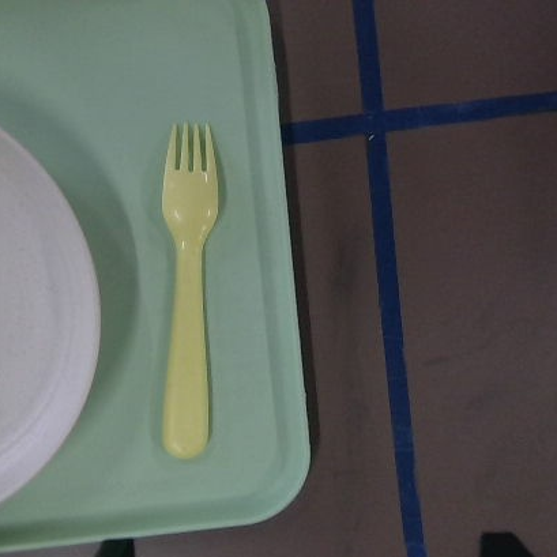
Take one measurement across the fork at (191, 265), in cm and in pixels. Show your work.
Physical size ≈ 15.9 cm
Edges: (191, 124), (191, 458)
Apparent size = 458 − 124 = 334 px
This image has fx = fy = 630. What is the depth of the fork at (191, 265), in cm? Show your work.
Distance from the camera = focal length × physical size / apparent size = 630 × 15.9 / 334 = 30.0 cm
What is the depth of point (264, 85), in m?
0.293
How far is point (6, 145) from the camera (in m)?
0.270
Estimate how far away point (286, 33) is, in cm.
29.5
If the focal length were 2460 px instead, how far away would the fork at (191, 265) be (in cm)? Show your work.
Distance from the camera = focal length × physical size / apparent size = 2460 × 15.9 / 334 = 117.1 cm
